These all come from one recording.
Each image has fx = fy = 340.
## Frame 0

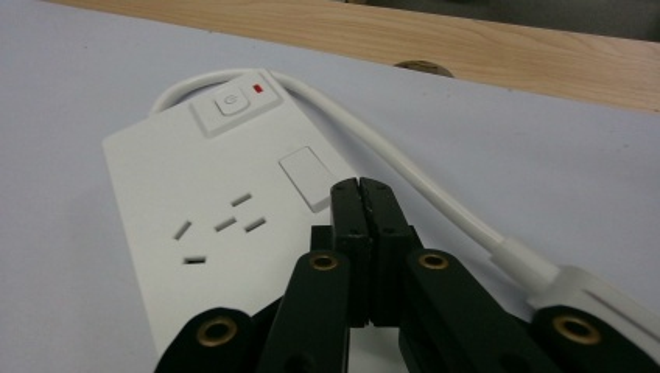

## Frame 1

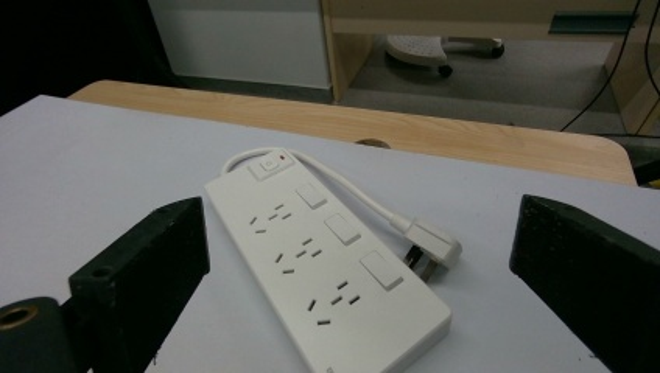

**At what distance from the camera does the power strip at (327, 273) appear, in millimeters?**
225 mm.

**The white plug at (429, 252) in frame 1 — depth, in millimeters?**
225 mm.

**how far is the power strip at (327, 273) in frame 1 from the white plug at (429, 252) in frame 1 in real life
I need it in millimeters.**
69 mm.

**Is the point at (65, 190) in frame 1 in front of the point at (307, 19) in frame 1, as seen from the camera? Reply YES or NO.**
YES.

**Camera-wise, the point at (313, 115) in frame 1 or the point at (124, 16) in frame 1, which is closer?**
The point at (313, 115) in frame 1.

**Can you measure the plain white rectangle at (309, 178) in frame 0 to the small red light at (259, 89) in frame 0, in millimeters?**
58 mm.

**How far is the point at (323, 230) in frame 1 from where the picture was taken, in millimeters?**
251 mm.

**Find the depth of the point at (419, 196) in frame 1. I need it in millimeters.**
298 mm.

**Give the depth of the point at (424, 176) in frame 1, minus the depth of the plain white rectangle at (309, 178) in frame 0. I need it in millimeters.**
189 mm.

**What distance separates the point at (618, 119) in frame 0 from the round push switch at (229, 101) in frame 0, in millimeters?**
184 mm.

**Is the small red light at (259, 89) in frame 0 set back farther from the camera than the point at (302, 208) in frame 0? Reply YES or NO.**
YES.

